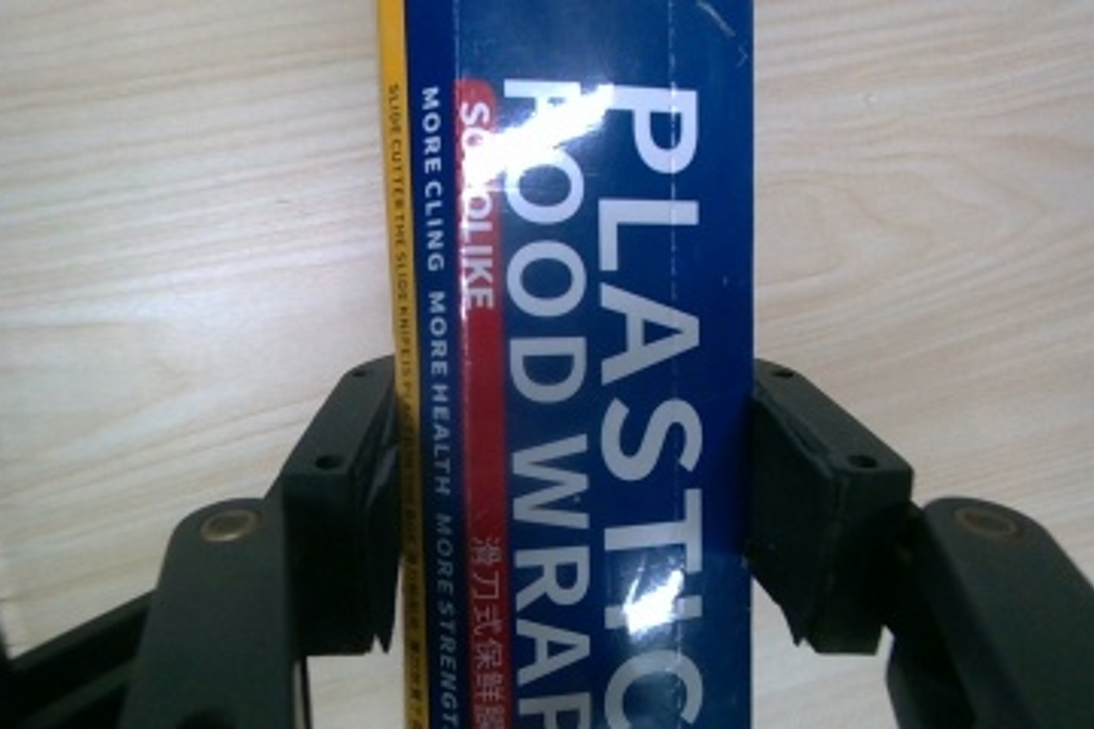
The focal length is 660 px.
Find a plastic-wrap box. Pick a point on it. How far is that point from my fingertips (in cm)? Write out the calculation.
Where the fingertips would meet: at (561, 408), depth: about 11.4 cm
Plastic-wrap box: at (569, 156), depth: about 8.1 cm
Ahead = object depth - fingertip depth = 8.1 - 11.4 = -3.3 cm
Right of the fingertips: about -0.2 cm
Down from the fingertips: about -3.3 cm
Total distance = sqrt(ahead^2 + right^2 + down^2) = sqrt((-3.3)^2 + (-0.2)^2 + (-3.3)^2) = 4.7 cm
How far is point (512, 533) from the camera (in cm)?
8.2
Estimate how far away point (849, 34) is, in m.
0.198
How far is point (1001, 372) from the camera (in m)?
0.207
